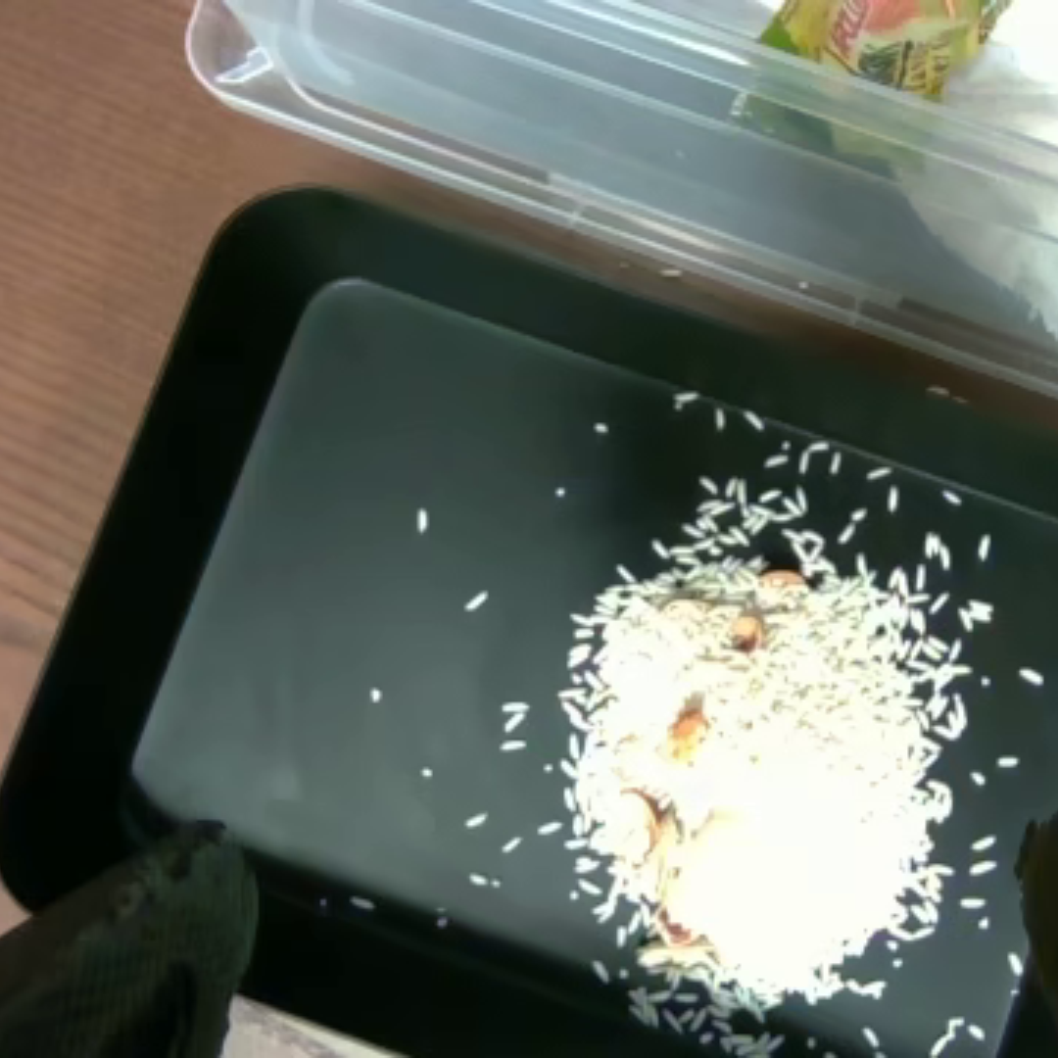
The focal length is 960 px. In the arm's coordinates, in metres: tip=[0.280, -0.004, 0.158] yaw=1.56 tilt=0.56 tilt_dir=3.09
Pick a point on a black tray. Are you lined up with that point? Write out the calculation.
Black tray: at (427, 362)
Spot straight below the gripper: (606, 719)
Offset right in the image ≈ -0.051 m
Offset up in the image ≈ 0.098 m
Image right, in the arm's axes = (cos(yaw), sin(yaw)) = (cos(1.56), sin(1.56)) = (0.011, 1.000)
Image up, in the arm's axes = (-sin(yaw), cos(yaw)) = (-1.000, 0.011)
Move = offset right * image right + offset up * image up = -0.051 * (0.011, 1.000) + 0.098 * (-1.000, 0.011) = (-0.099, -0.050) m
New position = tip + move = (0.280, -0.004) + (-0.099, -0.050) = (0.181, -0.054) m
Distance to move = sqrt((-0.099)^2 + (-0.050)^2) = 0.111 m
Lined up (within 0.02 m)? 0.111 >= 0.02, so no
